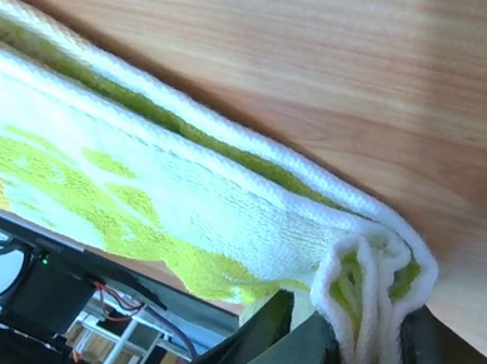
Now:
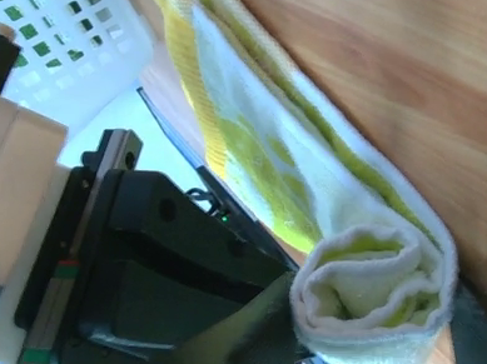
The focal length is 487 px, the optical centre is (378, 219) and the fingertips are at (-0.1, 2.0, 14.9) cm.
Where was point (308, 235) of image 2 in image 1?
[163, 245]
